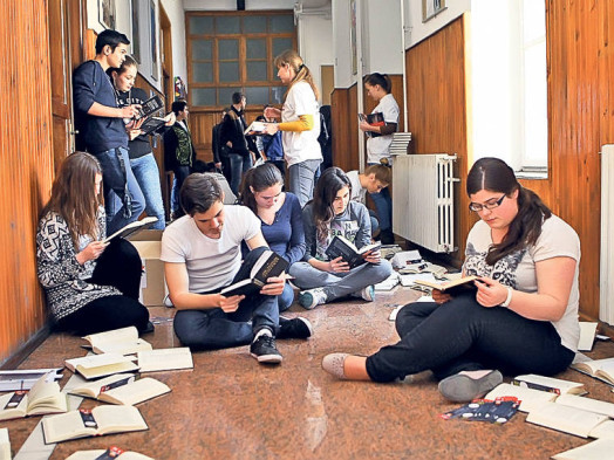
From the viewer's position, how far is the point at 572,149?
382cm

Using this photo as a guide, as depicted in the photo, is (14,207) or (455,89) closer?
(14,207)

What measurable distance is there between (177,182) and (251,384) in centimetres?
749

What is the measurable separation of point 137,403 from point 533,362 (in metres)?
1.36

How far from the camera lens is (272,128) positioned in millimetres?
6031

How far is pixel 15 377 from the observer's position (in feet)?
10.3

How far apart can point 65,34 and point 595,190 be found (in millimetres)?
3202

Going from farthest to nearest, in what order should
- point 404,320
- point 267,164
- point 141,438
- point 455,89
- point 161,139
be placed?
point 161,139 > point 455,89 > point 267,164 > point 404,320 > point 141,438

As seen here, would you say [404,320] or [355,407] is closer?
[355,407]

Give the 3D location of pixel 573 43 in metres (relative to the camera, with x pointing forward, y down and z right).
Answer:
(3.76, -0.85, 1.21)

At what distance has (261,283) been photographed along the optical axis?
342 cm

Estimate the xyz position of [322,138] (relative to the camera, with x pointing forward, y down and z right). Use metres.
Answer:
(9.31, -1.02, 0.18)

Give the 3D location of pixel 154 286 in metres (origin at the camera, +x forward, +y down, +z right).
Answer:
(4.90, 0.33, -0.90)

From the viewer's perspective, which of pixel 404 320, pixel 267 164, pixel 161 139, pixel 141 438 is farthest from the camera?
pixel 161 139

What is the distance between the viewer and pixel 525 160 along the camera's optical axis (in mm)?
5240

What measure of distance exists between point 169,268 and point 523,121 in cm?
273

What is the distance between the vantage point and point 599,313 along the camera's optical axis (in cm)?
349

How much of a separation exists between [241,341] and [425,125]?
11.4 feet

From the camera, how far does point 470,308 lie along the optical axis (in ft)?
9.07

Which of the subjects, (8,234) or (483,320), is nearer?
(483,320)

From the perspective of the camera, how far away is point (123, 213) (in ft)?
18.1

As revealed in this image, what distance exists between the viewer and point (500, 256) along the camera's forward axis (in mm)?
2888

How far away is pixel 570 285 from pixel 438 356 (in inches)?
19.7
